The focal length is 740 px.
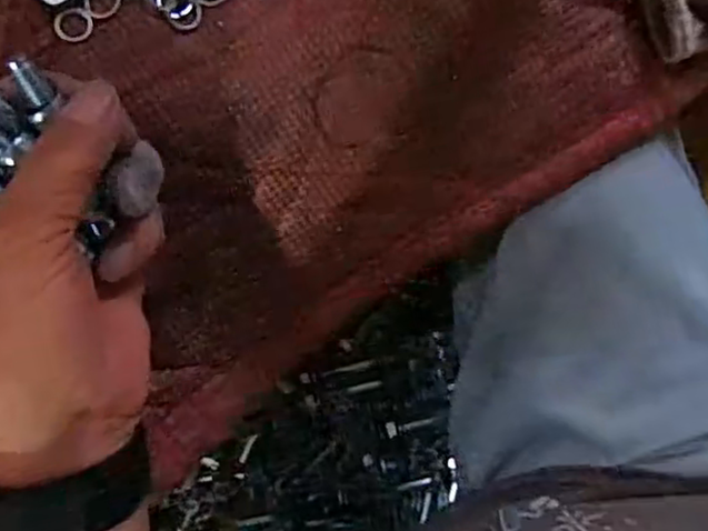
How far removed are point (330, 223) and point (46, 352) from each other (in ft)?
0.485

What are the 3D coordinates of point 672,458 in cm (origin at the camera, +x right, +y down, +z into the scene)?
(15.1, 9.1, 40.4)

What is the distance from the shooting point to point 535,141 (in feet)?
1.126

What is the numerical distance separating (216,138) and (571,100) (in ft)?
0.521

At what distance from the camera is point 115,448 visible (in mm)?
219

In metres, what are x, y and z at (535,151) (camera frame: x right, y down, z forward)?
(0.078, -0.053, 0.346)

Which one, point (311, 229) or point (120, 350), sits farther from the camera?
point (311, 229)

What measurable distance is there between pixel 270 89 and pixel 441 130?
0.083 meters

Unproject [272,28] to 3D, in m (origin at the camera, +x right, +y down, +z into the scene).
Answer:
(-0.031, -0.091, 0.274)

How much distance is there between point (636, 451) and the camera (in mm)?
406

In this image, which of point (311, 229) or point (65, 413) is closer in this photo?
point (65, 413)

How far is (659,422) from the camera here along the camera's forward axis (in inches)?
15.78

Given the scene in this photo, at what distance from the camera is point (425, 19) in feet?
0.983

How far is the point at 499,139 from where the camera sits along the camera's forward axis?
338 mm

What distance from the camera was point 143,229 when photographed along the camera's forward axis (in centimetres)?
23.3

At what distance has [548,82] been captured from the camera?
1.086 ft

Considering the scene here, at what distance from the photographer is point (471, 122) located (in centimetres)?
32.9

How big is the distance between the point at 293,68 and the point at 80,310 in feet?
0.418

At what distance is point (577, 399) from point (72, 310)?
0.280m

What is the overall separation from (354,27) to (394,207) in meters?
0.081
